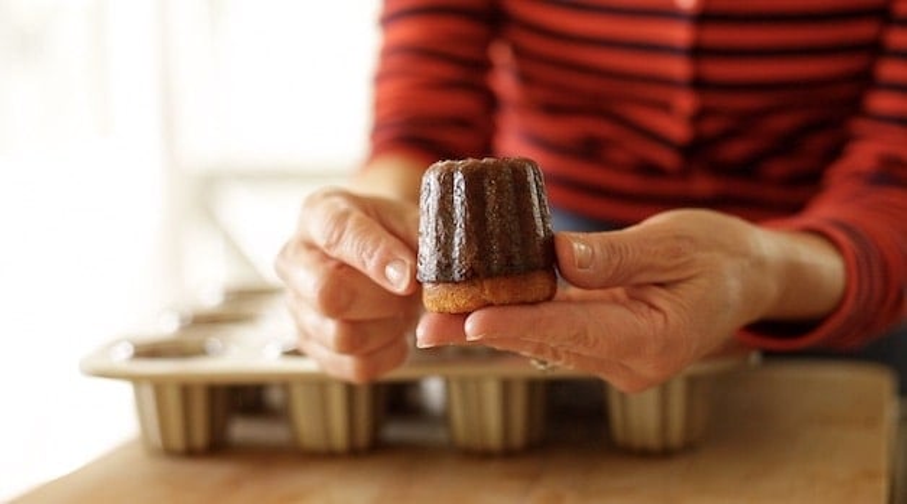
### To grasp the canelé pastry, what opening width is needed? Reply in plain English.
Best guess: 1.9 in.

